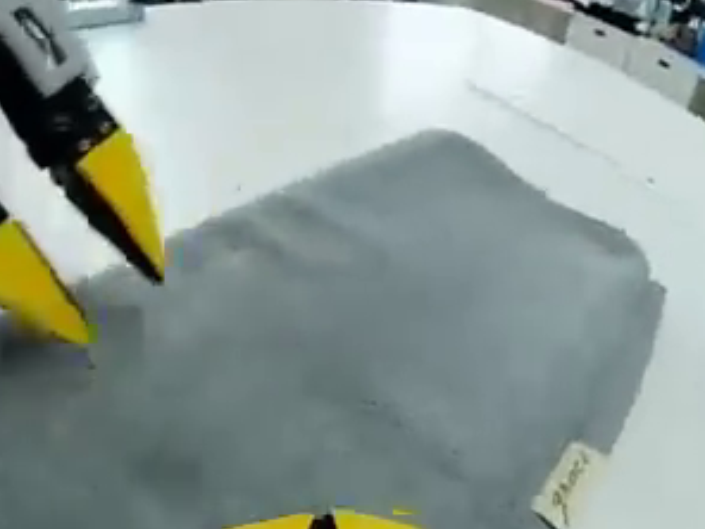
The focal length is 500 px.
So how far away from us is the surface at (665, 106) in this picture? [inches] Tell me briefly. -> It's roughly 29.9 inches from the lens.
Looking at this photo, what's the depth of the surface at (246, 258)? [inches] Tell me briefly. -> Roughly 8.6 inches from the viewpoint.
What's the difference between how far the surface at (115, 256) is and how far the surface at (649, 492) is from the camera? [inches] Tell me briefly. -> Around 2.0 inches, I think.
What's the camera depth reading for the surface at (546, 198)? [inches] Tell me briefly. -> 12.4 inches or so.
For this image, determine the depth of the surface at (456, 156). [inches] Tell me briefly. -> The camera is 13.5 inches from the surface at (456, 156).
How far does the camera sit from the surface at (632, 165)? [inches] Tell me briefly. -> It's 17.1 inches away.
